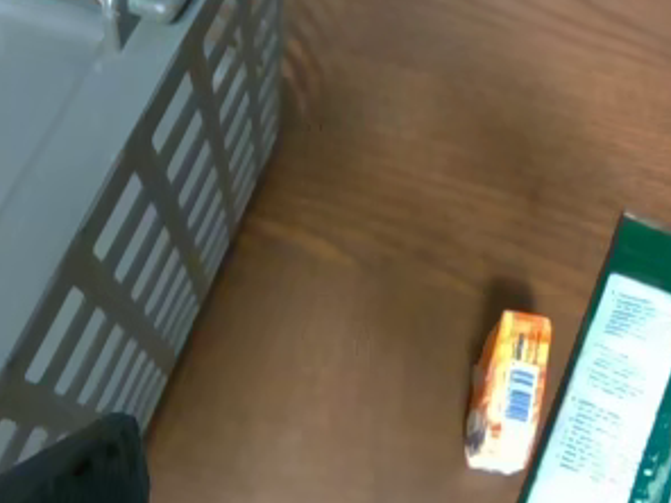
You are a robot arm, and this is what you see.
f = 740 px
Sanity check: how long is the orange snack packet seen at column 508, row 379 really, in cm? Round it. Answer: 8 centimetres
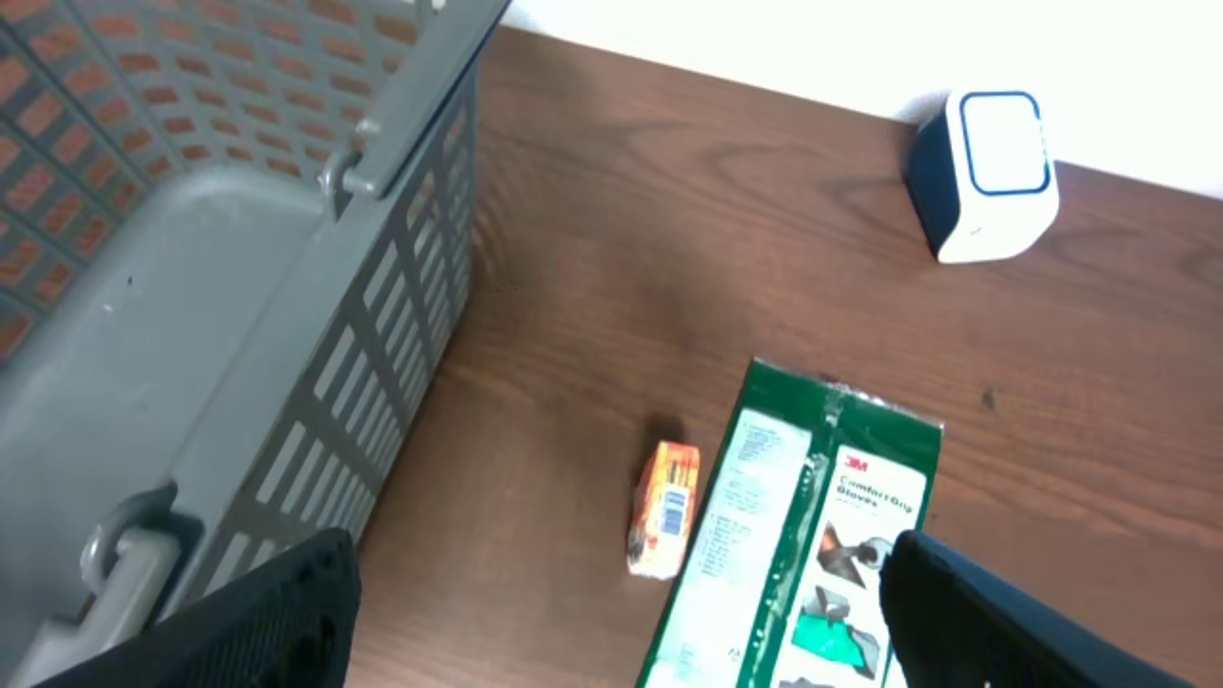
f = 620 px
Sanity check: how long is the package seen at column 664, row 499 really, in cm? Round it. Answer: 8 centimetres
